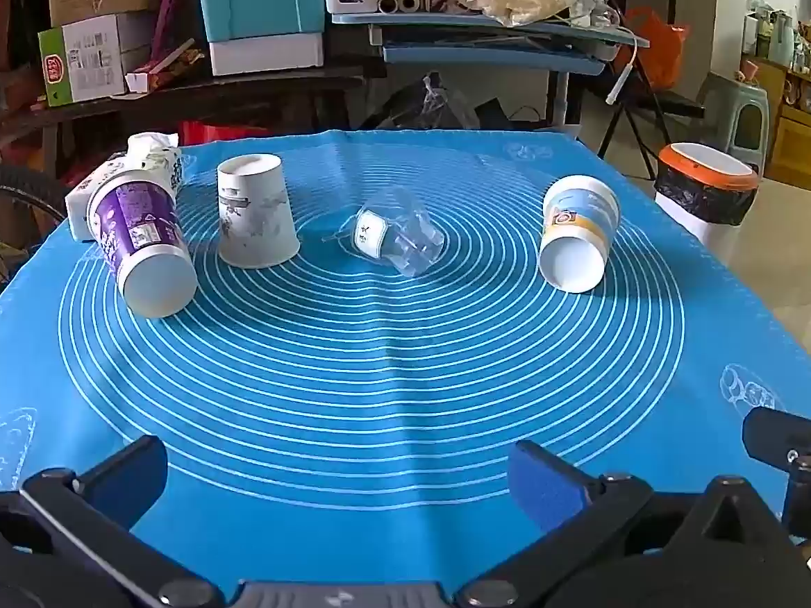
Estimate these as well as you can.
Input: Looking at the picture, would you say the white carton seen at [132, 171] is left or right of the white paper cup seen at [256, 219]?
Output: left
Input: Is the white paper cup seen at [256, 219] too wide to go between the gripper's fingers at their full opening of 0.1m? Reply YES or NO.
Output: NO
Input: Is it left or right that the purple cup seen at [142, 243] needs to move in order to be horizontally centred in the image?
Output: right
